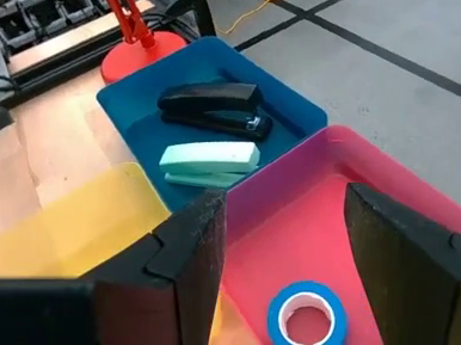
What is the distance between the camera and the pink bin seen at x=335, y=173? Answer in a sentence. I'd estimate 41.9 cm.
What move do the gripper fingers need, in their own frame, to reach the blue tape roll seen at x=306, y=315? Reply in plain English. 3.8 cm right, 20.0 cm down and 15.3 cm forward, relative to the hand.
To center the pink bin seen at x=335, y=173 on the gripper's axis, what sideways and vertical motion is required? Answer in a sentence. To line the gripper up with the pink bin seen at x=335, y=173 in its own frame, it should move 8.3 cm right and 13.2 cm down.
